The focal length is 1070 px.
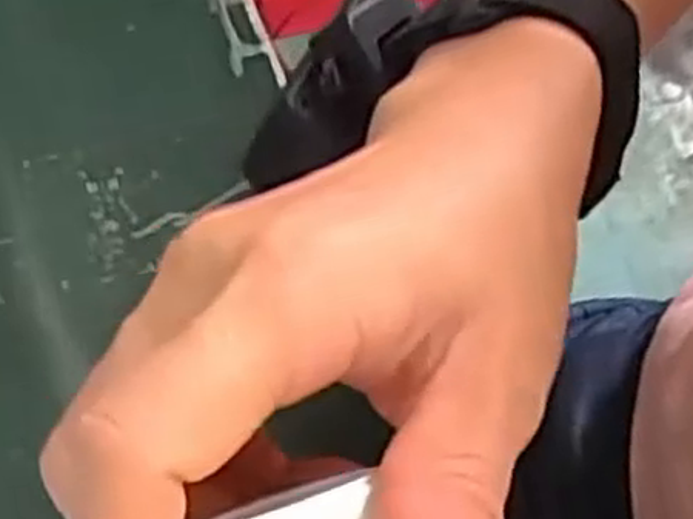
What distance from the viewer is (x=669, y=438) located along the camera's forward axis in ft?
1.42

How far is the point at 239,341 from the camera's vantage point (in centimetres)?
16.8

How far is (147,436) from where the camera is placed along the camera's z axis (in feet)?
0.52

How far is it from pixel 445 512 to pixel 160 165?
202 millimetres

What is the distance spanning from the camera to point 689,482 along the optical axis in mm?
416

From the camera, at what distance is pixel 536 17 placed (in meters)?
0.25

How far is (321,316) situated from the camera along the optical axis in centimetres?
17.3

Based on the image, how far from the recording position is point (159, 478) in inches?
6.19

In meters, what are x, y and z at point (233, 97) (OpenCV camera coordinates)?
(-0.037, -0.051, 0.349)

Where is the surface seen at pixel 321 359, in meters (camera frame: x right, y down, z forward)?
(-0.004, 0.016, 0.173)

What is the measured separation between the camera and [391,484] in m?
0.17

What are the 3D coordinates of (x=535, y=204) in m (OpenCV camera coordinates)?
(0.035, -0.010, 0.208)

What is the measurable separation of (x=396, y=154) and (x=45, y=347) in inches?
5.76

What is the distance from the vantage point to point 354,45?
11.10 inches

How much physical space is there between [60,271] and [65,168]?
0.04 m
